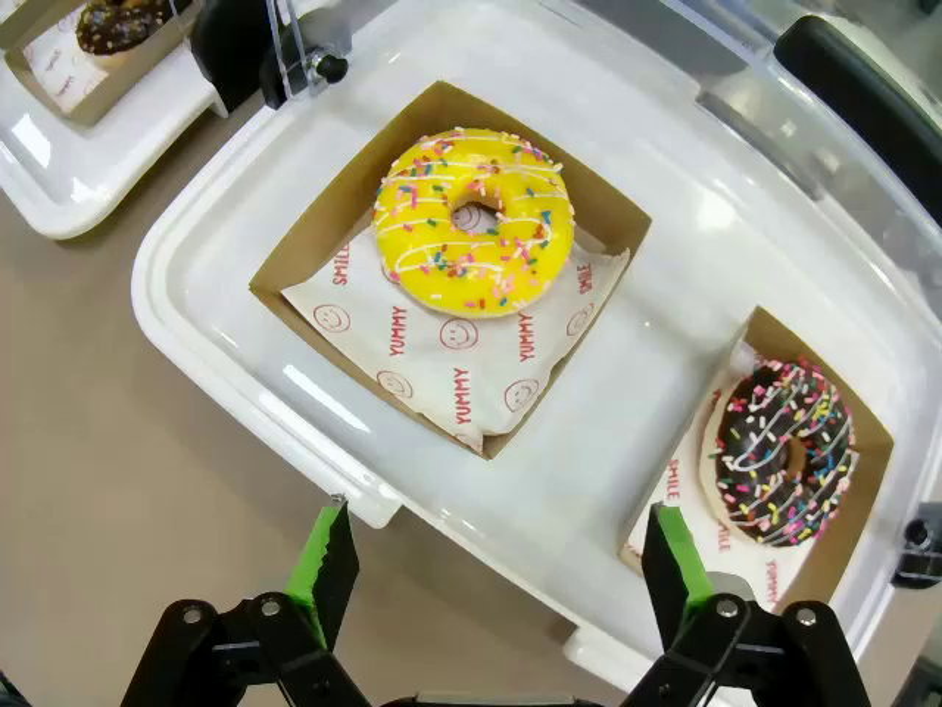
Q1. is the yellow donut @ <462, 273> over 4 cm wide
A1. Yes.

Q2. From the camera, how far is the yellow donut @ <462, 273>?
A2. About 22.3 cm.

